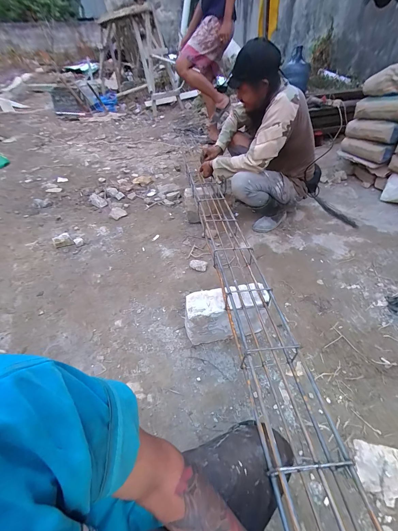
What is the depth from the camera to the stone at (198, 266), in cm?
122.2
